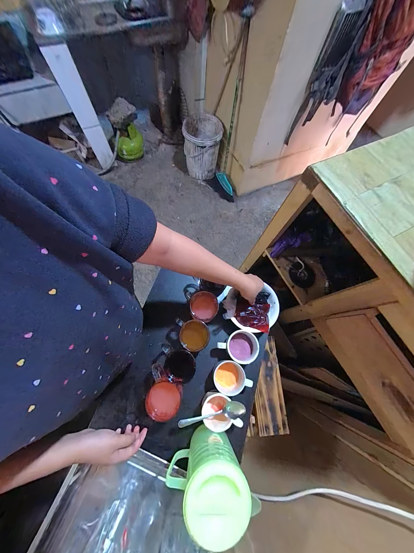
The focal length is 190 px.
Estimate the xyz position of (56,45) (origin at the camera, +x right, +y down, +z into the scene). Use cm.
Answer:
(-68.2, -104.3, 86.7)

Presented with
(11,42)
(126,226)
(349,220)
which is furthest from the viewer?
(11,42)

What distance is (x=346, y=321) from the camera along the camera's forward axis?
483 millimetres

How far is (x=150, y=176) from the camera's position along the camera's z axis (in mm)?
1551

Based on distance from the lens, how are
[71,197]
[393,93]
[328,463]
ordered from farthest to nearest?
[393,93], [328,463], [71,197]

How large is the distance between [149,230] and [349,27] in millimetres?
1522

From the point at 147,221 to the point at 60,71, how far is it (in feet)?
4.35

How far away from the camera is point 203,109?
4.286 ft

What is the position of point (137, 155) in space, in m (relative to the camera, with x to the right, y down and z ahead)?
(-0.540, -0.934, 1.487)

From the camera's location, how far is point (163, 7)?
37.18 inches

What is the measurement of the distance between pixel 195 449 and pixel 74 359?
1.263ft

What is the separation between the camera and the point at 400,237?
38.7 cm

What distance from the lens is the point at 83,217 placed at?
0.682ft

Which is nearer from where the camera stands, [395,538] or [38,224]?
[38,224]

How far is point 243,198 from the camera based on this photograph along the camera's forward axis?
5.191 feet

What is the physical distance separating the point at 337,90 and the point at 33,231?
1.58m

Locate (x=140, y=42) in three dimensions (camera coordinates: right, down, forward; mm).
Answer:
(-362, -1275, 1048)

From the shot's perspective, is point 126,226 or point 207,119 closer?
point 126,226

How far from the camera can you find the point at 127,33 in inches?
40.47

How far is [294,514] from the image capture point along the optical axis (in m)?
0.55

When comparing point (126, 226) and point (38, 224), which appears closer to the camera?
point (38, 224)

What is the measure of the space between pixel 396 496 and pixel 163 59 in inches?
87.56

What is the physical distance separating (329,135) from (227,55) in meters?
0.87
